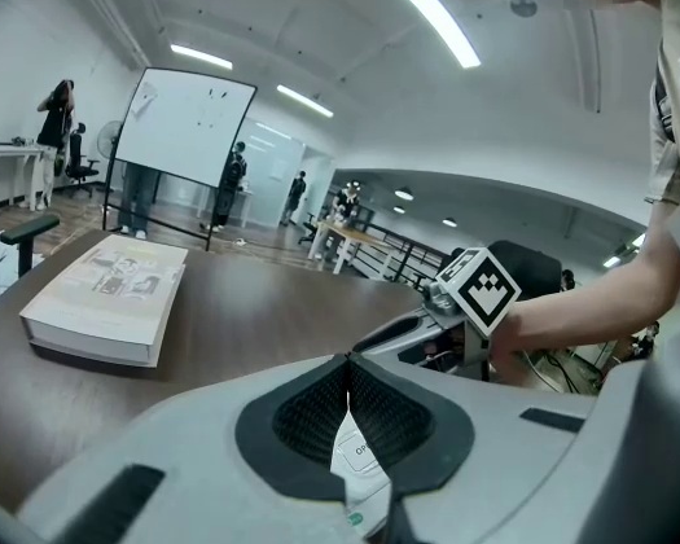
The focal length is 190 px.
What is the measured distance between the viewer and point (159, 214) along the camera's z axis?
2.572 meters

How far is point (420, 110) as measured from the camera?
2.867 meters

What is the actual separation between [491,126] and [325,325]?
132.77 inches

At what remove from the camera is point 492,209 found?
4.110m

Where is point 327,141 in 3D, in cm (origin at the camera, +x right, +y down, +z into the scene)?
(-34.3, -338.9, 447.7)

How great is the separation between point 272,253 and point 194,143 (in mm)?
1986

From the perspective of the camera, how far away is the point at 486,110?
1.904 m

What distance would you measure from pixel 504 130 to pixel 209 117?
11.118ft

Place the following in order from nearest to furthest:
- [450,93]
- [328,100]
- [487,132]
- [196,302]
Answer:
[196,302] → [487,132] → [450,93] → [328,100]

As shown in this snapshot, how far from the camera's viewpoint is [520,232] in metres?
3.810

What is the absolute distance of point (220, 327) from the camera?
0.261m

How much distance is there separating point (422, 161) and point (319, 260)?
8.355ft

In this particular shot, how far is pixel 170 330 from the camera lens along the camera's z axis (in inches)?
8.16

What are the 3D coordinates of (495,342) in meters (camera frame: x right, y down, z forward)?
(0.206, 0.097, 0.215)

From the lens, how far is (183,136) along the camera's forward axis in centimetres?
113.3

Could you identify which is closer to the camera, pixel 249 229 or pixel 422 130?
pixel 422 130

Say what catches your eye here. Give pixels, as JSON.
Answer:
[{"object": "wet wipes pack", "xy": [358, 451]}]

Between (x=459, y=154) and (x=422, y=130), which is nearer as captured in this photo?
(x=459, y=154)
